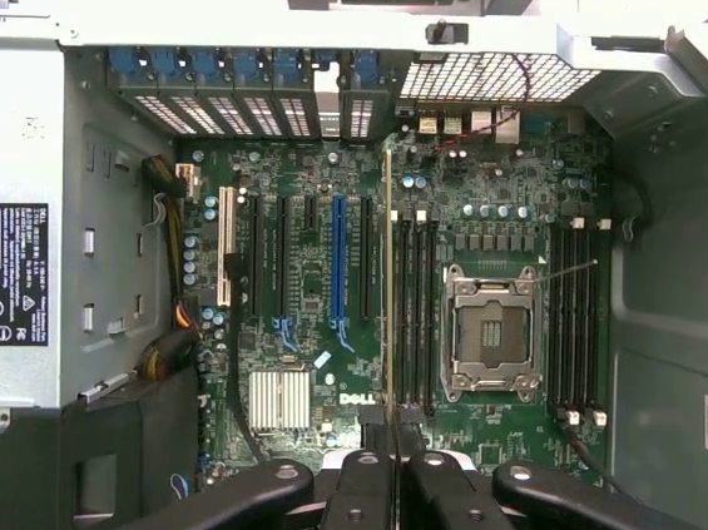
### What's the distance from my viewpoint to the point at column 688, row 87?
23.8 centimeters

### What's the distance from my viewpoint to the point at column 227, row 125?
33.3 centimeters

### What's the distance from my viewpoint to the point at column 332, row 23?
21.9 centimeters

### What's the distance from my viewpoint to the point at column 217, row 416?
37.0 centimeters

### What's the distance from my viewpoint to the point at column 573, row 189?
37.2 centimeters

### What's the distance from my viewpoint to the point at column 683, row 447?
29.4 centimeters

